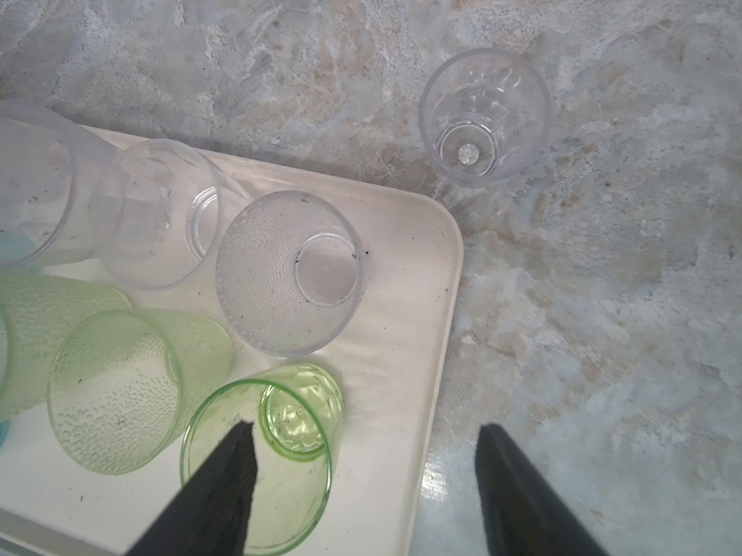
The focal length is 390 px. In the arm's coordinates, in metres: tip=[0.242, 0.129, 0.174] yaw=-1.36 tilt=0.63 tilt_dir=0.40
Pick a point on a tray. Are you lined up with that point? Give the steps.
Tray: at (51, 509)
Where the gripper would land if lowered vertically: (396, 345)
Offset right in the image ≈ -0.244 m
Offset up in the image ≈ -0.109 m
Image right, in the arm's axes = (cos(yaw), sin(yaw)) = (cos(-1.36), sin(-1.36)) = (0.209, -0.978)
Image up, in the arm's axes = (-sin(yaw), cos(yaw)) = (0.978, 0.209)
Move = offset right × image right + offset up × image up = -0.244 × (0.209, -0.978) + (-0.109) × (0.978, 0.209) = (-0.158, 0.216) m
New position = tip + move = (0.242, 0.129) + (-0.158, 0.216) = (0.084, 0.345) m
Length of the move = √((-0.158)² + 0.216²) = 0.268 m
Lined up (within 0.02 m)? 0.268 ≥ 0.02, so no
